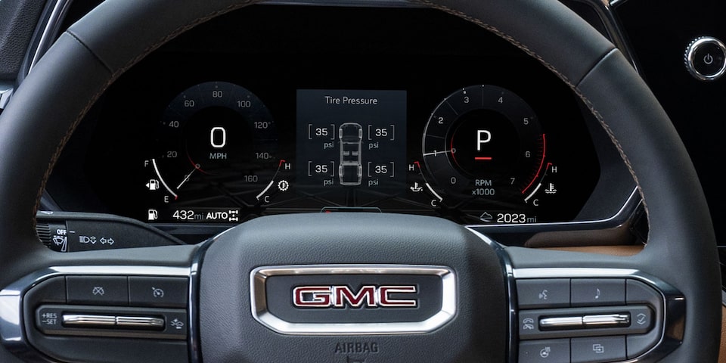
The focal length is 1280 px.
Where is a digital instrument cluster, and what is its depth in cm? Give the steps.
Pixel: (333, 130)
Endpoints: (72, 141), (586, 130)
Size in the image = √((586 - 72)² + (141 - 130)²) = 514 px
Actual size ≈ 31.6 cm
Depth = focal length · actual size / size in the image = 1280 · 31.6 / 514 = 78.7 cm
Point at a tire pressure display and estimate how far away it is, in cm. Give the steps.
Pixel: (351, 144)
Endpoints: (343, 204), (358, 91)
Size in the image = √((358 - 343)² + (204 - 91)²) = 114 px
Actual size ≈ 7.0 cm
Depth = focal length · actual size / size in the image = 1280 · 7.0 / 114 = 78.6 cm
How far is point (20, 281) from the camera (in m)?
0.450
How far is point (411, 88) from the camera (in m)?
0.793
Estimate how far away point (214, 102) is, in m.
0.795
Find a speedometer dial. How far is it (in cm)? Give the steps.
Pixel: (212, 154)
Endpoints: (179, 219), (246, 89)
Size in the image = √((246 - 179)² + (219 - 89)²) = 146 px
Actual size ≈ 9.0 cm
Depth = focal length · actual size / size in the image = 1280 · 9.0 / 146 = 78.9 cm
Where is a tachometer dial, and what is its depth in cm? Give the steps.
Pixel: (485, 146)
Endpoints: (430, 117), (541, 176)
Size in the image = √((541 - 430)² + (176 - 117)²) = 126 px
Actual size ≈ 7.8 cm
Depth = focal length · actual size / size in the image = 1280 · 7.8 / 126 = 79.2 cm
